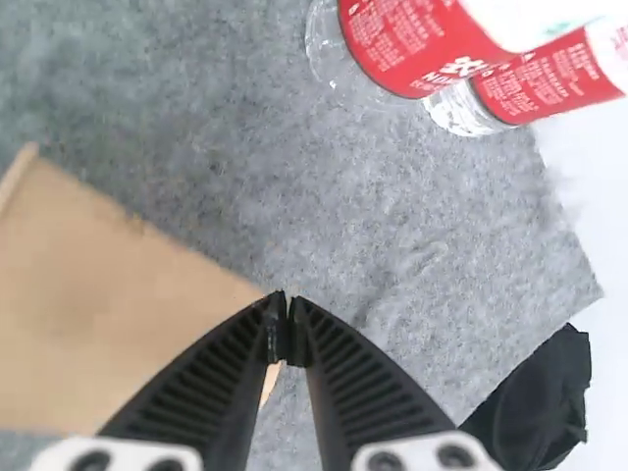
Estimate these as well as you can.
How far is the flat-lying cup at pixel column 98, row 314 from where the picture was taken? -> 15.6cm
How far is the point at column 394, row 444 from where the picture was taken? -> 7.7cm
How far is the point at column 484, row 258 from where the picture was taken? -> 25.6cm
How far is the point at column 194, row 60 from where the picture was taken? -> 17.8cm
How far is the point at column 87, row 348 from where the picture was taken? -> 15.1cm
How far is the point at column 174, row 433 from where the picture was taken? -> 8.1cm
